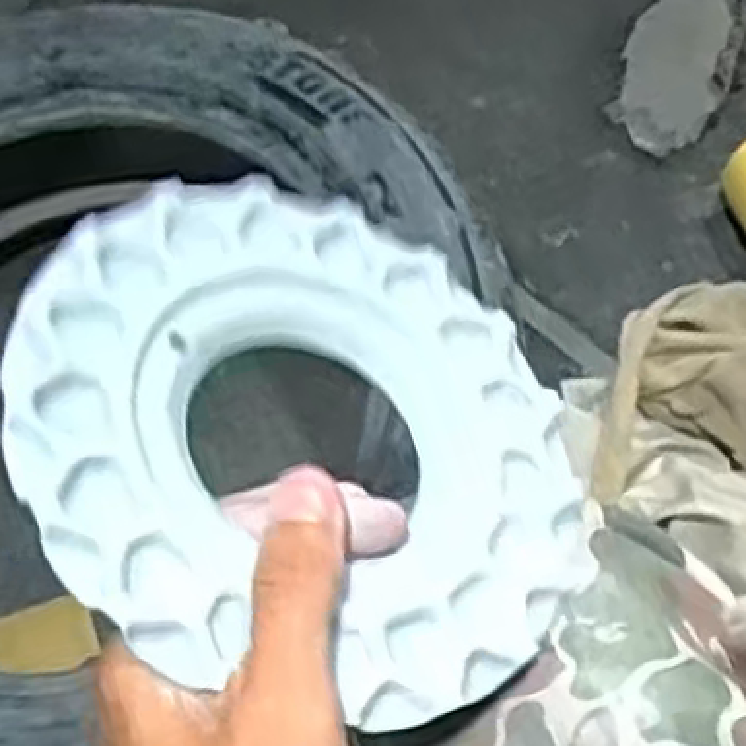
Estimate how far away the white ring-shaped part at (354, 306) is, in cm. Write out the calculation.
Edge pixels: (4, 461), (570, 461)
True size ≈ 16.0 cm
Size in the image = 570 - 4 = 566 px
Focal length ≈ 1260 px
Distance = focal length × true size / size in the image = 1260 × 16.0 / 566 = 35.6 cm
